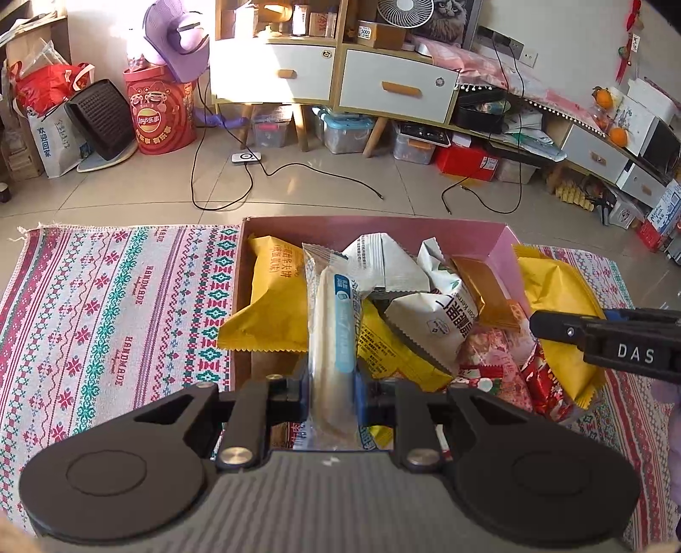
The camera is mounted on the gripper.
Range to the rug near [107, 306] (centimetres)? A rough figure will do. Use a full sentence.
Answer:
The image puts the rug near [107, 306] at a depth of 22 cm.
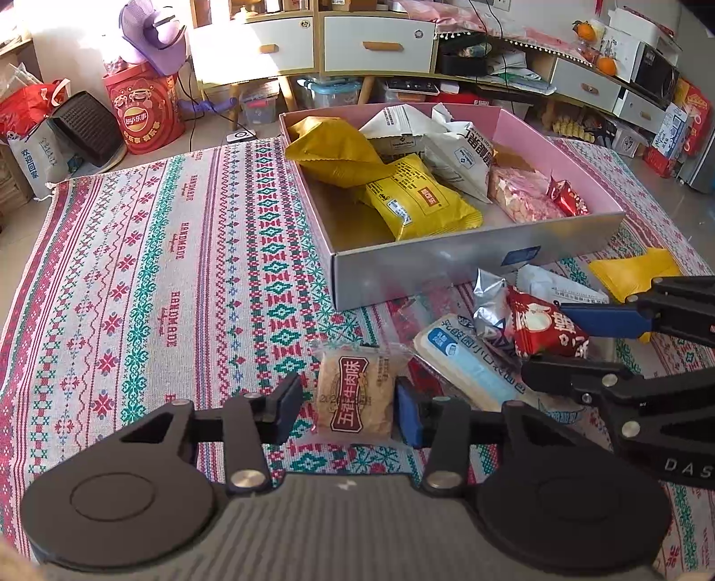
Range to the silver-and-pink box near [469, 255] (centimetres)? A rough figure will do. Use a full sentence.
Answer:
The image puts the silver-and-pink box near [469, 255] at a depth of 18 cm.
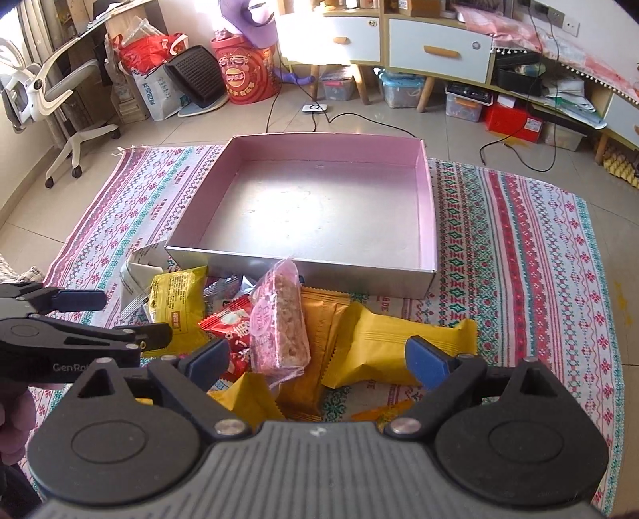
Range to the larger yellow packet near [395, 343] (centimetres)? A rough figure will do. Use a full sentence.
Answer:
The image puts the larger yellow packet near [395, 343] at a depth of 20 cm.
